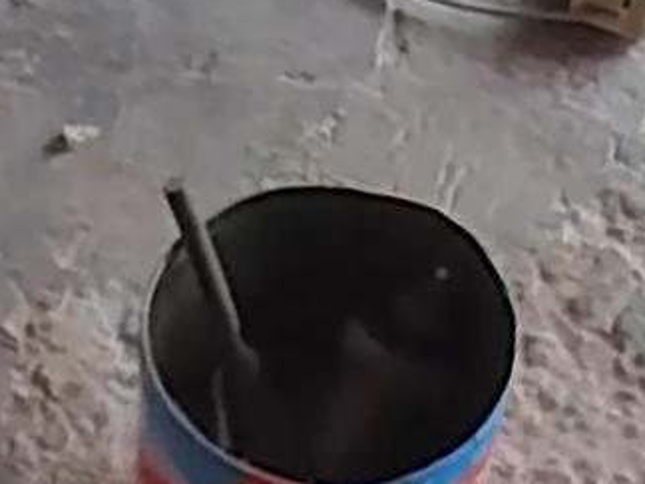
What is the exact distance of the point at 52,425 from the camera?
2.461 ft

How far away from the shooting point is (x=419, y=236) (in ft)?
2.152

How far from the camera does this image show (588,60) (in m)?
0.942

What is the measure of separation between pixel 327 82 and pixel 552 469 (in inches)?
11.22

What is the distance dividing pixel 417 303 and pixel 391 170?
231mm

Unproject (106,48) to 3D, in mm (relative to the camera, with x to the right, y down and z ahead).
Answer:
(-127, -114, 931)

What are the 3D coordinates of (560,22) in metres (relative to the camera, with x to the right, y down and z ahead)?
(0.148, -0.136, 0.962)

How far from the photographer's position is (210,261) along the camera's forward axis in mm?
628

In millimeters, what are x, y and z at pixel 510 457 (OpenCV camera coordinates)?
(91, 103, 756)

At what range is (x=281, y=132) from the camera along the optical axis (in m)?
0.895

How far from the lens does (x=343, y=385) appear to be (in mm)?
675

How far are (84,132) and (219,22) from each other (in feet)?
0.391

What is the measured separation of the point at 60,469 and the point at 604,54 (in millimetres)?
422

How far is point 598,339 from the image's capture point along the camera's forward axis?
2.647ft

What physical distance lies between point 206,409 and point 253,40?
1.041ft

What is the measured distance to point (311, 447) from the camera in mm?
681

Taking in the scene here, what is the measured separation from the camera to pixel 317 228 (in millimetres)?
671

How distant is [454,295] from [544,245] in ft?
0.685
